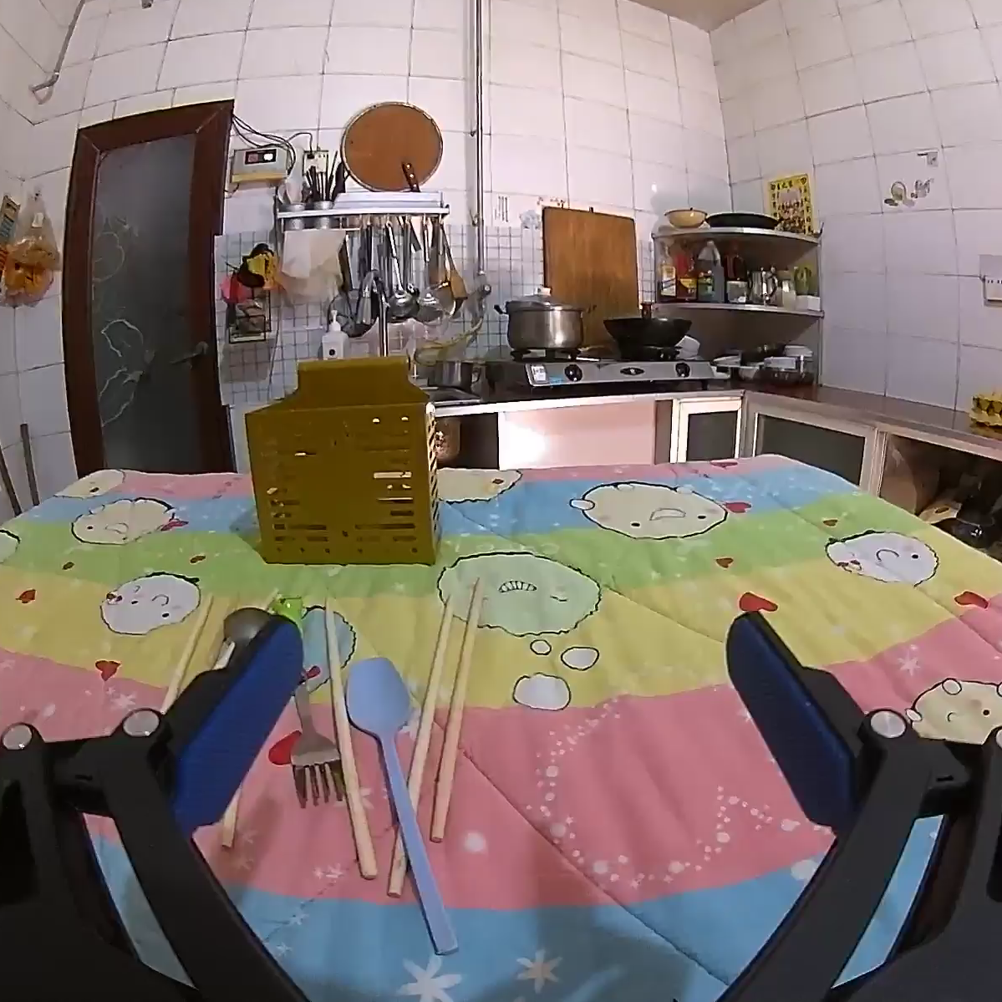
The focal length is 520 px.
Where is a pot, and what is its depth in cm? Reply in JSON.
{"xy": [540, 324], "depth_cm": 151.8}
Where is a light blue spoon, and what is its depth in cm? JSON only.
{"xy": [377, 694], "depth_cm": 23.5}
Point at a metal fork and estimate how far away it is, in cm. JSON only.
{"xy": [317, 758], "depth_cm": 19.2}
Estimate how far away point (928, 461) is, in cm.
116.7
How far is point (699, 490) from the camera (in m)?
0.524
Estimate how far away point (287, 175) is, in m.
1.425
